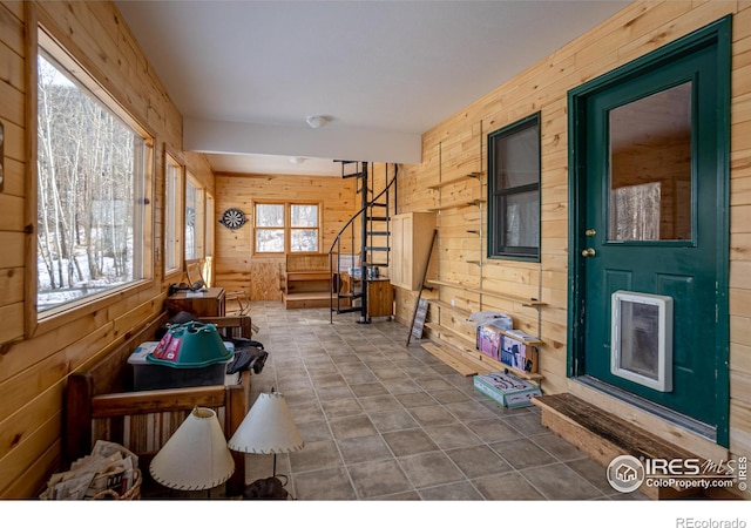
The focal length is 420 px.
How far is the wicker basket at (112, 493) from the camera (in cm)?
161.0
